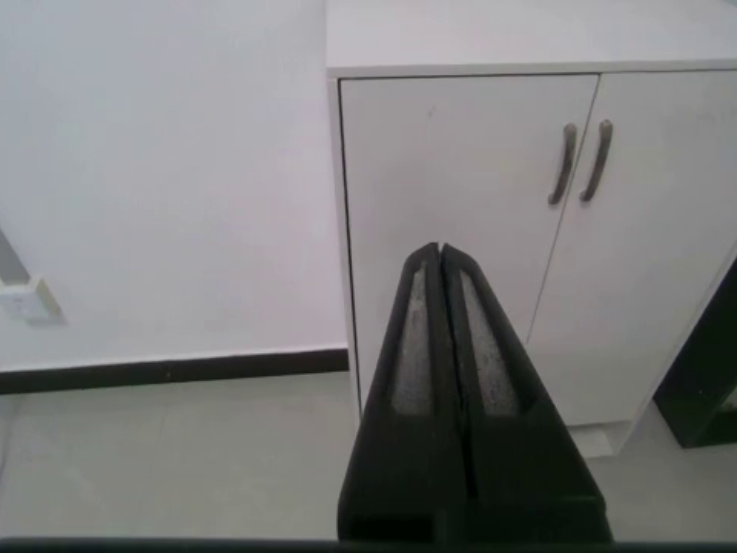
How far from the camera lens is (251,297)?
98.2 cm

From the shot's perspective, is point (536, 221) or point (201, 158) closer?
point (536, 221)

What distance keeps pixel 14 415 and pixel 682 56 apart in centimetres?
129.3

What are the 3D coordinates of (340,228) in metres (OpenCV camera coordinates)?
(-0.029, -0.050, 0.524)

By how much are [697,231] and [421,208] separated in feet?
1.152

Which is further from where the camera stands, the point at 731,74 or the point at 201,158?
the point at 201,158

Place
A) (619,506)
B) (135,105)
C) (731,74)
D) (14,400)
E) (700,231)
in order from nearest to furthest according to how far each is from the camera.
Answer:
(731,74), (700,231), (135,105), (619,506), (14,400)

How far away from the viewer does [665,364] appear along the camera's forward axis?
76.4cm

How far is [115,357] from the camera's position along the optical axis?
1063mm

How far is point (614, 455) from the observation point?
97.6 cm

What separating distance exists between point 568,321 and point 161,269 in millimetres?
691

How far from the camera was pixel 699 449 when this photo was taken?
98.7 centimetres

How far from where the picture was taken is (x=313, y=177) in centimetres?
81.8

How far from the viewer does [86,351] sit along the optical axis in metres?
1.049

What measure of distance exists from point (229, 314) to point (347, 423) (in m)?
0.324

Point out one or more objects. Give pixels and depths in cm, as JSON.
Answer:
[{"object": "white cabinet", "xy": [570, 200], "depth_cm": 54.1}]

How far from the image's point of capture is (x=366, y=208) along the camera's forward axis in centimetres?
51.9

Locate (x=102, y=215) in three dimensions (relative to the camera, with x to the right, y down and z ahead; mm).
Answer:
(-430, -98, 844)
